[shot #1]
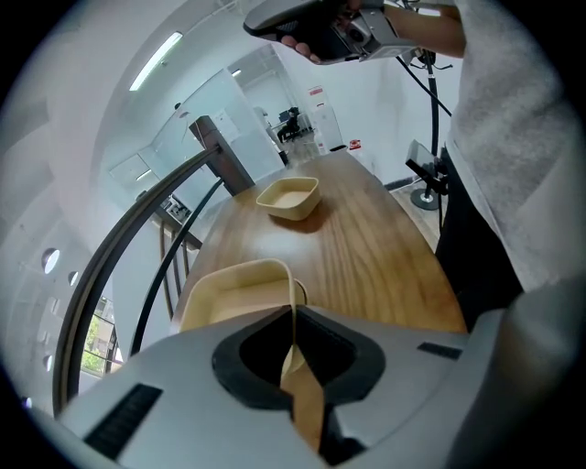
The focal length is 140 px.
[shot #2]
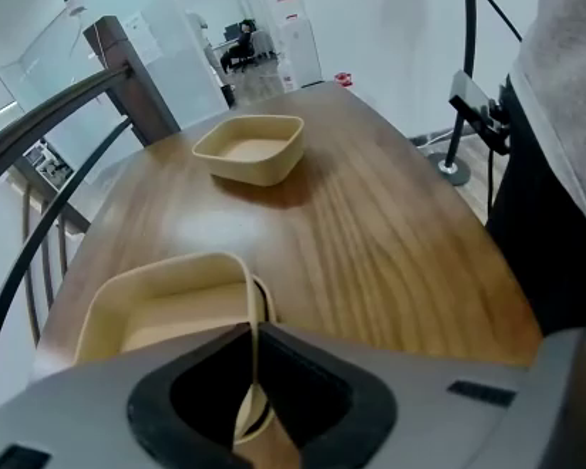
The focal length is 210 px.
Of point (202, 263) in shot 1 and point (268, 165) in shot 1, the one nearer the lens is point (202, 263) in shot 1.
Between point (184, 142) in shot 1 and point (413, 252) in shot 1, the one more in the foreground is point (413, 252) in shot 1.
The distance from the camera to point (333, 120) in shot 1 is 1.73 metres.
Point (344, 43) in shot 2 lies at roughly 1.23 metres from the camera.
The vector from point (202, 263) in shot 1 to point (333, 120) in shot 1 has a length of 2.50 metres.
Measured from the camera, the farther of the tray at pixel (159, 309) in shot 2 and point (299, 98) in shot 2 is point (299, 98) in shot 2.
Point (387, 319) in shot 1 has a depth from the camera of 0.13 metres.
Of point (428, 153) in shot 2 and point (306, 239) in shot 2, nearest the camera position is point (306, 239) in shot 2.
